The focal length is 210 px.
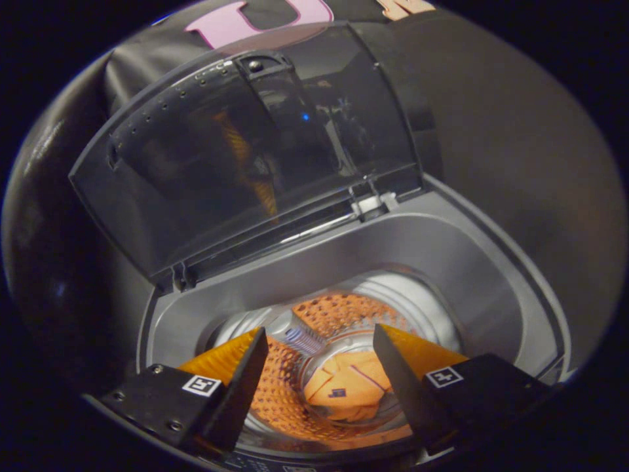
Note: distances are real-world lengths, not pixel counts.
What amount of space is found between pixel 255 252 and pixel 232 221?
1.67 inches

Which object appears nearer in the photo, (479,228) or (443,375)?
(443,375)

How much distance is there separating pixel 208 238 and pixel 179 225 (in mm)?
36

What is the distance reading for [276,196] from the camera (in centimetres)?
19.0

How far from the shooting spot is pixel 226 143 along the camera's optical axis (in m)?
0.152

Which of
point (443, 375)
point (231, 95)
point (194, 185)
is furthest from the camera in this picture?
point (194, 185)

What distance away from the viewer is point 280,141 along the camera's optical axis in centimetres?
16.1

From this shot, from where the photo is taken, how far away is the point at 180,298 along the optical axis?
0.690 ft

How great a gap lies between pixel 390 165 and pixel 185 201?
0.196m

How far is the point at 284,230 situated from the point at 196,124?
0.455 feet

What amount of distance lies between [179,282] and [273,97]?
0.817ft

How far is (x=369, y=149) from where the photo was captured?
6.80 inches

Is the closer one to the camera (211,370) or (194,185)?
(211,370)

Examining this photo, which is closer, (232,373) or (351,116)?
(232,373)

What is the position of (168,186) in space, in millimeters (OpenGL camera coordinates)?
(-136, 54, -161)

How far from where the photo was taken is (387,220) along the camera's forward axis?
0.170 m

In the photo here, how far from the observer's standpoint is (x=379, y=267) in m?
0.210

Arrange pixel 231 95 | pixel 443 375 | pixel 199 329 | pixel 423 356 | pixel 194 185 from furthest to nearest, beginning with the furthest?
pixel 199 329
pixel 194 185
pixel 231 95
pixel 423 356
pixel 443 375

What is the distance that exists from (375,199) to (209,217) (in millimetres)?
156

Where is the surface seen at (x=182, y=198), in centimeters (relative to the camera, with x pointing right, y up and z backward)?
(-12.4, 4.2, -17.2)

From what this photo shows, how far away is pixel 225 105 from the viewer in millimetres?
129

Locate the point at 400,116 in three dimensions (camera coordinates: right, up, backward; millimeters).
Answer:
(77, 127, -156)

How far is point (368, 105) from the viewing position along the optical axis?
0.149m
